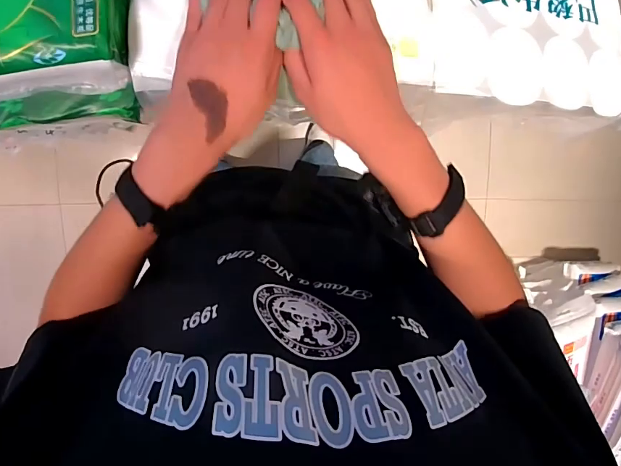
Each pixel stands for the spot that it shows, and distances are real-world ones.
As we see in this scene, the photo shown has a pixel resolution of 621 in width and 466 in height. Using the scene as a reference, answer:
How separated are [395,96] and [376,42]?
48 millimetres

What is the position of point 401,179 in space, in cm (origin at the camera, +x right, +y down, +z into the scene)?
(7.6, -4.3, 36.1)

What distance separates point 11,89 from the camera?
0.358m

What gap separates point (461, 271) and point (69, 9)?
0.405 m

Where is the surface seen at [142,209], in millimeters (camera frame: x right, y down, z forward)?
(-129, -18, 324)

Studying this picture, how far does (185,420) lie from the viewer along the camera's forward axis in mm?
218

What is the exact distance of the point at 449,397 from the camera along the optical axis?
261 mm

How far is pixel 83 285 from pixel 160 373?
13.7cm

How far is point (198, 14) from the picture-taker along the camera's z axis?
32.9 cm

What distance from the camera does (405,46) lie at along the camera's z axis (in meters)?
0.376

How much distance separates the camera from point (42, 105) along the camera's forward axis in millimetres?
414

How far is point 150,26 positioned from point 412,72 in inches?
9.49

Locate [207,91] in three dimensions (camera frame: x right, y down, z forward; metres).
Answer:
(-0.074, -0.105, 0.313)

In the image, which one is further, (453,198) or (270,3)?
(453,198)

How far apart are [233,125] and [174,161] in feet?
0.172

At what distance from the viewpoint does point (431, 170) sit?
0.361 meters

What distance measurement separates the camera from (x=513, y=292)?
40.4 centimetres

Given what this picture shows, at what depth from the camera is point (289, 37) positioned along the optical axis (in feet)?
1.089

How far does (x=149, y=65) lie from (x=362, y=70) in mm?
183
